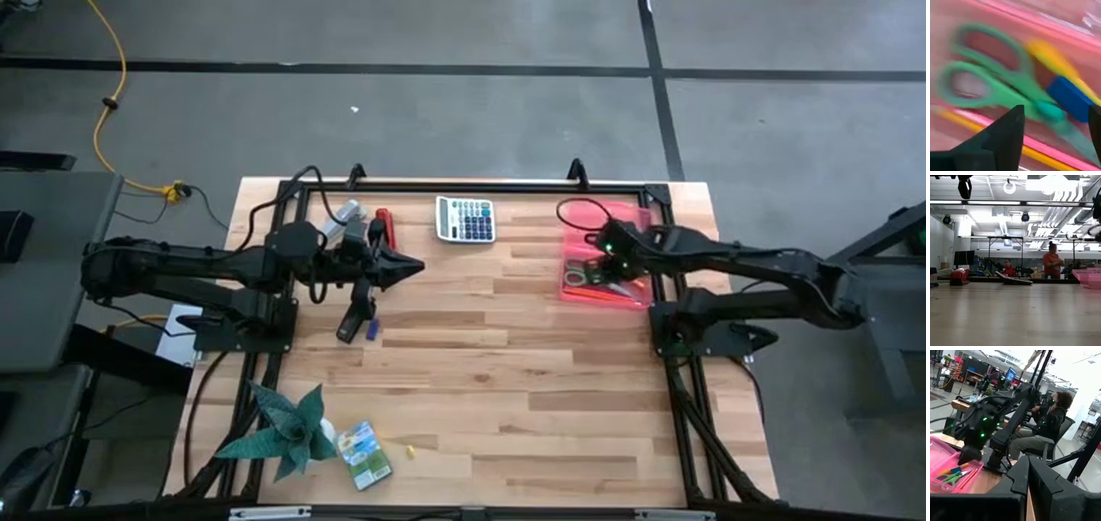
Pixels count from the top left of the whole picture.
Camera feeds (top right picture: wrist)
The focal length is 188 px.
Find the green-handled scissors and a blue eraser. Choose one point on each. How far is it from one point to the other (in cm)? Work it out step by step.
Green-handled scissors: pixel (988, 85), depth ≈ 16.5 cm
Blue eraser: pixel (1071, 98), depth ≈ 15.4 cm
Difference in the image plane ≈ 7.2 cm
Depth difference = 16.5 − 15.4 = 1.1 cm
Distance = √(difference in the image plane² + depth difference²) = √(7.2² + 1.1²) = 7.3 cm
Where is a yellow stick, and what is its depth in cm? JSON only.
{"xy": [1051, 59], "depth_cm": 15.9}
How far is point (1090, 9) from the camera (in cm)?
16.3
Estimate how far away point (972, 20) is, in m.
0.168
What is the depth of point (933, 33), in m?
0.169
